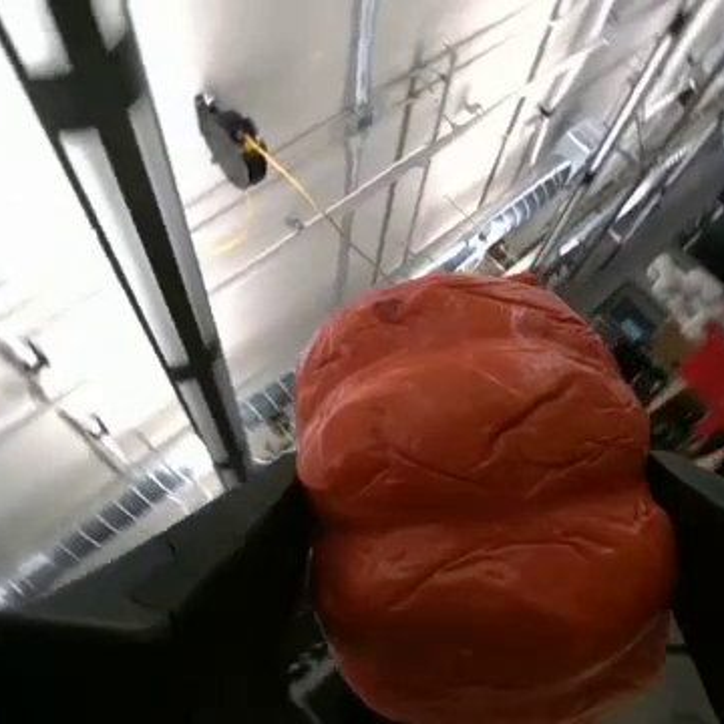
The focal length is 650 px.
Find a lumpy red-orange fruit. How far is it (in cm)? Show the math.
Position in the image: (479, 505)
Edge pixels: (306, 498), (652, 498)
Span in the image = 652 - 306 = 346 px
Actual span ≈ 4.9 cm
Distance from the camera = focal length * actual span / span in the image = 650 * 4.9 / 346 = 9.2 cm
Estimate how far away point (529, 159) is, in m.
5.022
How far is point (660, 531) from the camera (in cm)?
8.9
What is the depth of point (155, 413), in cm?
395.1
